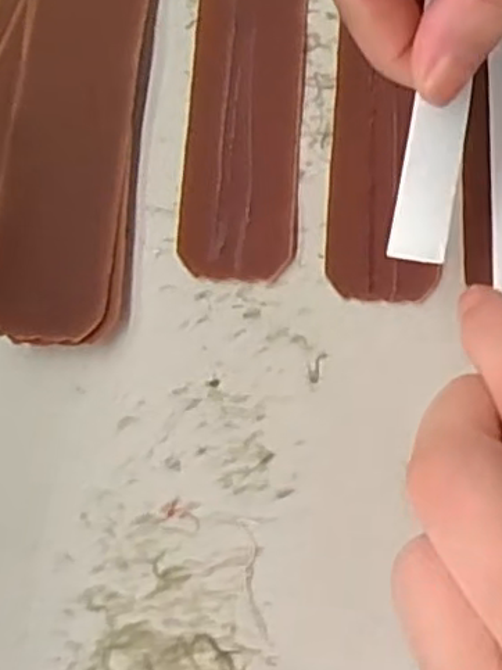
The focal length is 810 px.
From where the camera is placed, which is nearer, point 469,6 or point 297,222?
point 469,6

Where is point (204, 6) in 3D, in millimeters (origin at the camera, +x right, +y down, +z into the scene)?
(-14, -98, 235)

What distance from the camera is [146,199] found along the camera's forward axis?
23.0cm

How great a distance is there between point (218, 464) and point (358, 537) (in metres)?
0.04

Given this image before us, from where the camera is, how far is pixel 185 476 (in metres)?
0.22

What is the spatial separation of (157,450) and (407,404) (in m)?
0.07

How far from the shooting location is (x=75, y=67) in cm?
23.0

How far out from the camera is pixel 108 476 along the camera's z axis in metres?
0.22

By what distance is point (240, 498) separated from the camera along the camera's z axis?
0.721ft

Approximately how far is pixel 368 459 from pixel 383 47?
4.18 inches

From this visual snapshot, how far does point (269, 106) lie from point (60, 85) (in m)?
0.06

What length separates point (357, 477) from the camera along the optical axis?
0.22 m

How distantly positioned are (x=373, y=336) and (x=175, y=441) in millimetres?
60

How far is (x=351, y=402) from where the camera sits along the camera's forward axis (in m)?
0.22

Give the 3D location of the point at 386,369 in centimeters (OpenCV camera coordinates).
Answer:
(3.7, 0.9, 22.0)

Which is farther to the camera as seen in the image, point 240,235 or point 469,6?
point 240,235

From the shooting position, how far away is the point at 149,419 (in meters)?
0.22

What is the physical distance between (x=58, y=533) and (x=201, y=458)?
0.135 feet

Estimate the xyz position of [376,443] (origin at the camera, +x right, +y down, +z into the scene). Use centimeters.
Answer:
(3.4, 2.9, 21.8)

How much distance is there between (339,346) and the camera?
222 millimetres

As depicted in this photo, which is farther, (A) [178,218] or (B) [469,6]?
(A) [178,218]
